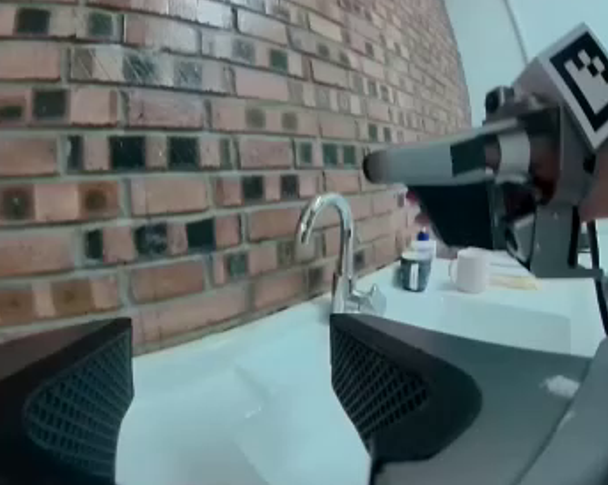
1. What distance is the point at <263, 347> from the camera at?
Around 45.0 centimeters.
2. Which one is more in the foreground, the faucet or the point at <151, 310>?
That's the point at <151, 310>.
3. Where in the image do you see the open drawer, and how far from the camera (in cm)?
This photo doesn't show any open drawer.
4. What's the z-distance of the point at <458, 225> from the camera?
It's roughly 19.4 centimeters from the lens.
